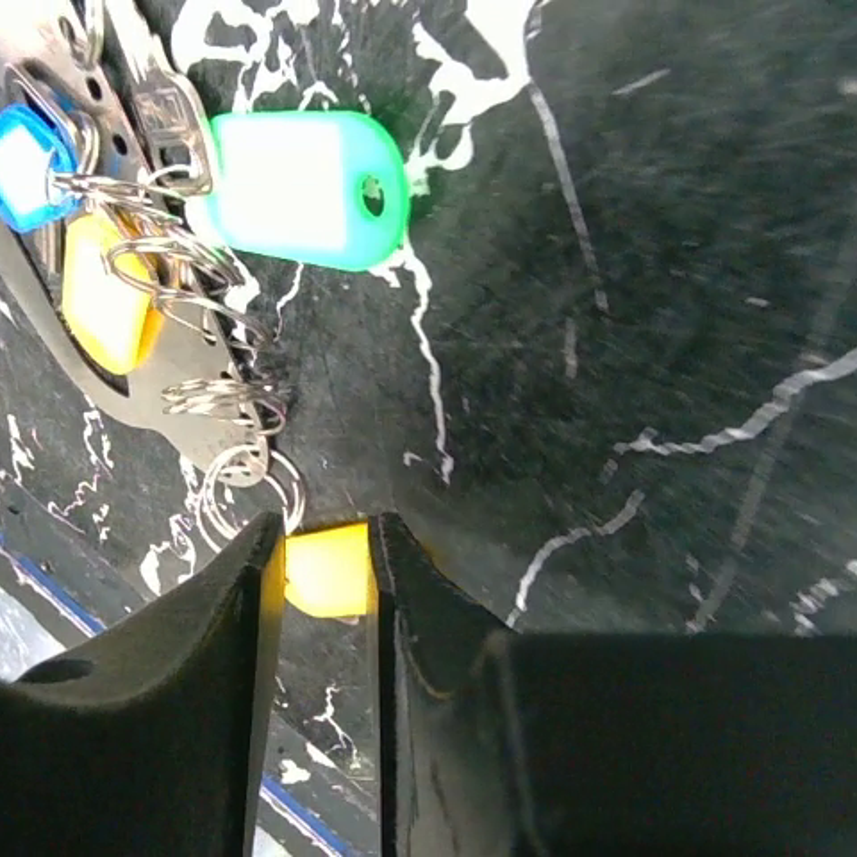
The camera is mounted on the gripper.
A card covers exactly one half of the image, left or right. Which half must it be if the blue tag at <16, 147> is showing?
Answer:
right
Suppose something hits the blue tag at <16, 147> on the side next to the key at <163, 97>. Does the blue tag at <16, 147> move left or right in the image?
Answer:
left
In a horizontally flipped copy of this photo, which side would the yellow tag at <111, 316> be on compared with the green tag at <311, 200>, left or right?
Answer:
right
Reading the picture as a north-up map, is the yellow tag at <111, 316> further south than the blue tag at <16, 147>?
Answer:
yes
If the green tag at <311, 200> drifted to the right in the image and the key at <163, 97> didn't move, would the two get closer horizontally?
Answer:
no
